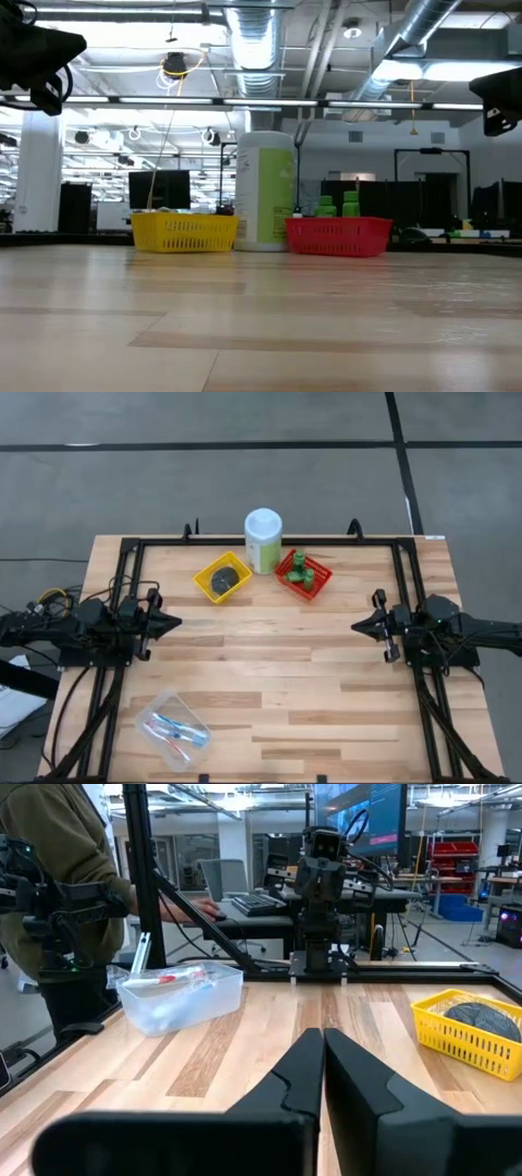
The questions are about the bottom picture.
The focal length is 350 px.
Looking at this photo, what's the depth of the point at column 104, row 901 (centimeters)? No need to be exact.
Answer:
74 centimeters
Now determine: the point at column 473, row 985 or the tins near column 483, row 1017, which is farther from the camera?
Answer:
the point at column 473, row 985
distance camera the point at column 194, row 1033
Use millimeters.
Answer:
546 millimeters
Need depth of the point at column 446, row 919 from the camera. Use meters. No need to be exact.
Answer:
4.94 meters
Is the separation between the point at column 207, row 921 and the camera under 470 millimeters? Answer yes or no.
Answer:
no
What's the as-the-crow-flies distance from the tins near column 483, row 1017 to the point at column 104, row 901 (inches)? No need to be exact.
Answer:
28 inches
